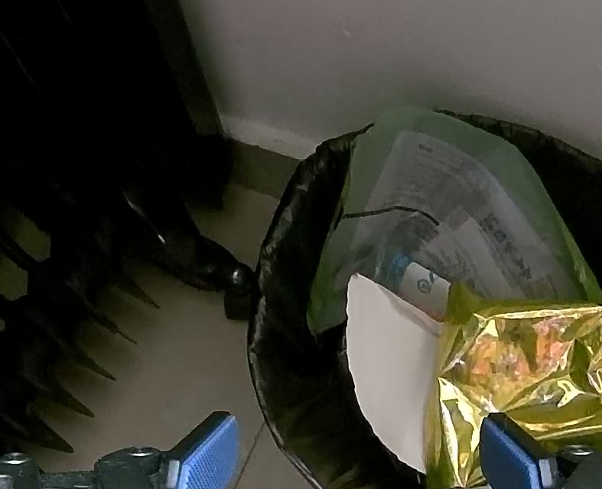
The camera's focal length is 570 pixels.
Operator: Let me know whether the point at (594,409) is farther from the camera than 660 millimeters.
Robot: No.
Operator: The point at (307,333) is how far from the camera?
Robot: Approximately 403 millimeters.
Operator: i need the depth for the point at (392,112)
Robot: Approximately 370 millimeters.
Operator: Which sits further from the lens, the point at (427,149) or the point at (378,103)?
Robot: The point at (378,103).
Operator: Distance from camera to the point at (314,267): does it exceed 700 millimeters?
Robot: No.
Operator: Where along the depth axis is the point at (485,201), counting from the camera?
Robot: Approximately 411 millimeters.
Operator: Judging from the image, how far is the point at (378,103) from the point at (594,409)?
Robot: Approximately 301 millimeters.
